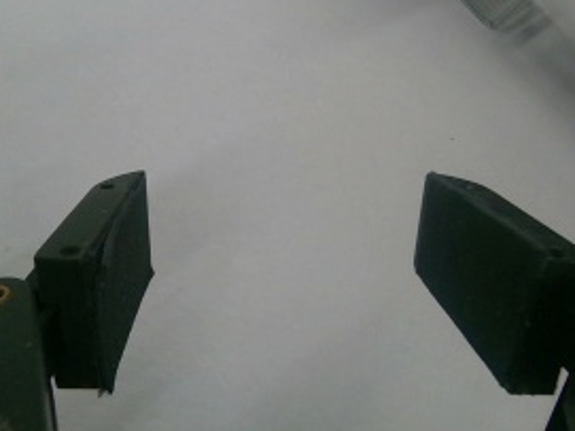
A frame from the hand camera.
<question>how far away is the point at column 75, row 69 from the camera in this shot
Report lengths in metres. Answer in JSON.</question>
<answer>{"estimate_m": 0.180}</answer>
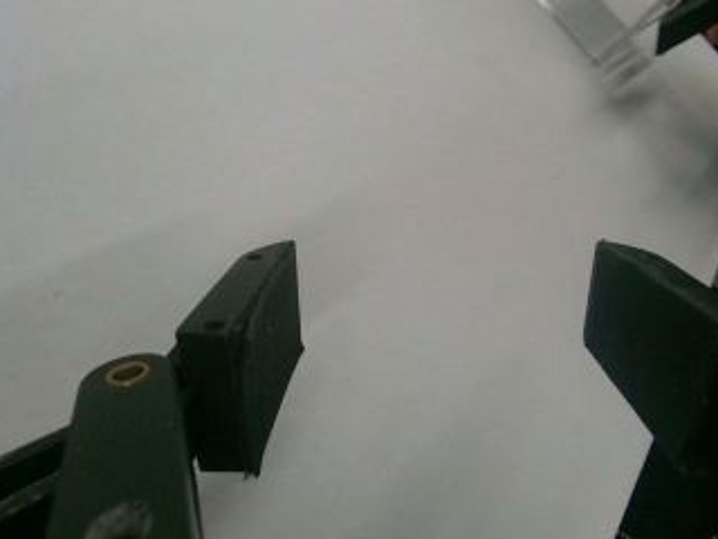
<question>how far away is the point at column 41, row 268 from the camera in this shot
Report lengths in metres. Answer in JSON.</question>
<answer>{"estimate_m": 0.139}</answer>
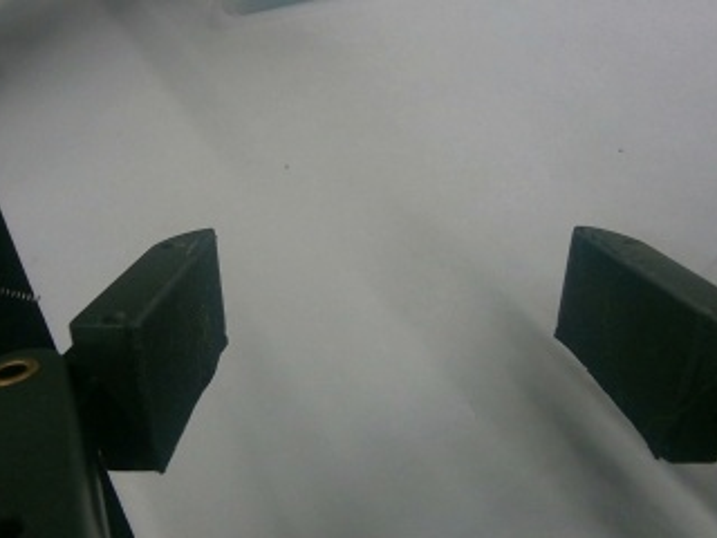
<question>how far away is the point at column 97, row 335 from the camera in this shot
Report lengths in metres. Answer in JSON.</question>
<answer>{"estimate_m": 0.067}</answer>
